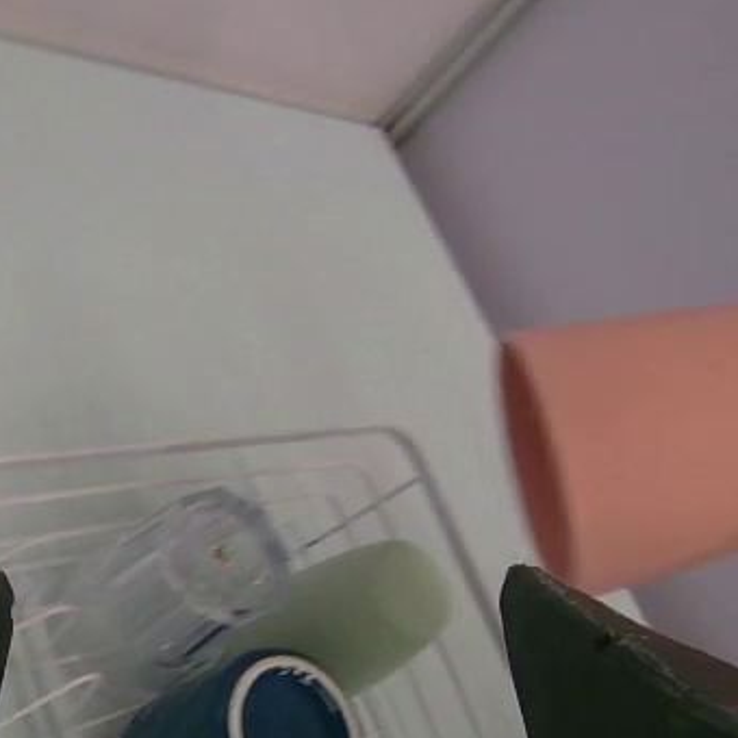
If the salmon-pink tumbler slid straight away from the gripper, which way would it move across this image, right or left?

right

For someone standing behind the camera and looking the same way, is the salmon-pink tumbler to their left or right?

right

